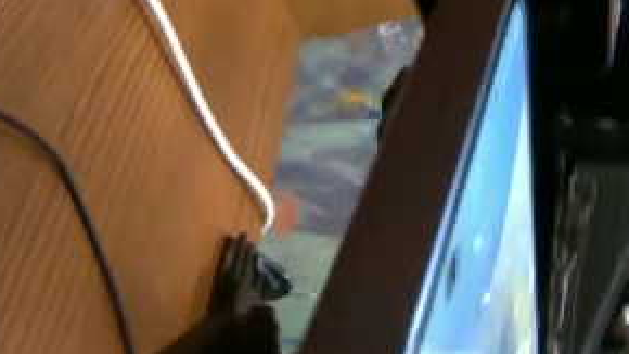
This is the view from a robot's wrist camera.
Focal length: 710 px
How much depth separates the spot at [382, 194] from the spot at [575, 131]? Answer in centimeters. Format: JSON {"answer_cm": 7.7}
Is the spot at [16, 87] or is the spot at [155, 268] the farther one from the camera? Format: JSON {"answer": "spot at [155, 268]"}
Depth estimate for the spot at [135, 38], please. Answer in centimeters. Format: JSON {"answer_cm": 58.8}
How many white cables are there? Just one.
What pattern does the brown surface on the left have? It has a streaky wood-grain pattern.
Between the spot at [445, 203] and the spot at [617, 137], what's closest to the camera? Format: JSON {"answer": "spot at [445, 203]"}
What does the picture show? A blurry, tilted view of a wood-grained surface with a white cable and a dark cable, a dark-framed object with a bright bluish face, and a patchy, multicoloured area between them.
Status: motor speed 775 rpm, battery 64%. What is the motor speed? The motor speed is 775 rpm.
